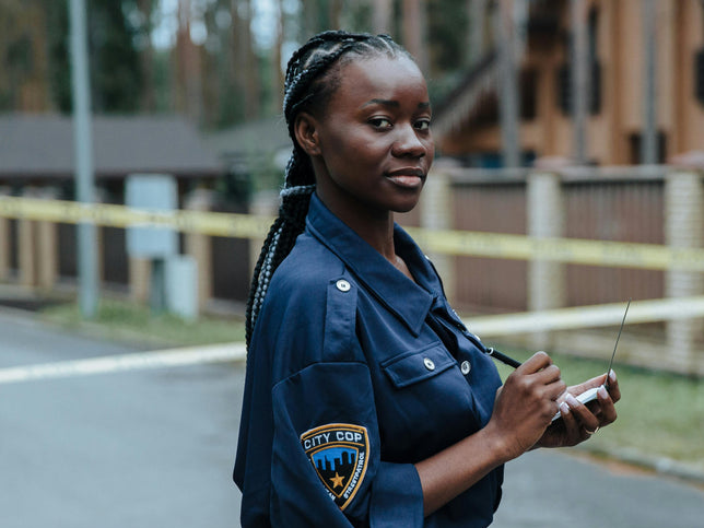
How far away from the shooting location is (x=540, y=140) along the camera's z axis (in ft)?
98.7

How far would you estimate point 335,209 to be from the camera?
2338 millimetres

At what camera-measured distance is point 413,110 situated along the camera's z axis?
2284 millimetres

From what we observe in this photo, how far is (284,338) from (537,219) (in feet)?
43.0

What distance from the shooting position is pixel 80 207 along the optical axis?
1743 centimetres

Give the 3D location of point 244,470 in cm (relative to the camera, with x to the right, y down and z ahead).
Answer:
(-18, 35, 237)

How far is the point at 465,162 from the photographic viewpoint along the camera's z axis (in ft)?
106

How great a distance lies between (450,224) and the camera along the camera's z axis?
55.6 ft

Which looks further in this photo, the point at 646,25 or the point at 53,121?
the point at 53,121

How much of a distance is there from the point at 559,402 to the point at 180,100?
49.3 metres

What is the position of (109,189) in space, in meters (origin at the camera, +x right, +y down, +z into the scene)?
(-5.72, -1.76, 33.65)

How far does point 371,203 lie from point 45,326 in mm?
16967

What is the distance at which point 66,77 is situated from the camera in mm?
51546

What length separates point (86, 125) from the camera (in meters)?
18.9

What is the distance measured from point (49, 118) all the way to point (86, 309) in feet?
57.4

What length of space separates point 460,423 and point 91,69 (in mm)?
47617

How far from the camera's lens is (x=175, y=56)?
51145mm

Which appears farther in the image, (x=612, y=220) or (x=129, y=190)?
(x=129, y=190)

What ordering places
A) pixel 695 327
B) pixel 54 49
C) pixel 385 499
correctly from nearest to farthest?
pixel 385 499
pixel 695 327
pixel 54 49

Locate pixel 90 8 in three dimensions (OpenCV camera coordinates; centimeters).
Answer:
(-873, -855, 4769)

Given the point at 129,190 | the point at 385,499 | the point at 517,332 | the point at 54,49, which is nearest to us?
the point at 385,499

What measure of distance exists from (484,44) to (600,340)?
121 ft

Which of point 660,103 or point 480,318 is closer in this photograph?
point 480,318
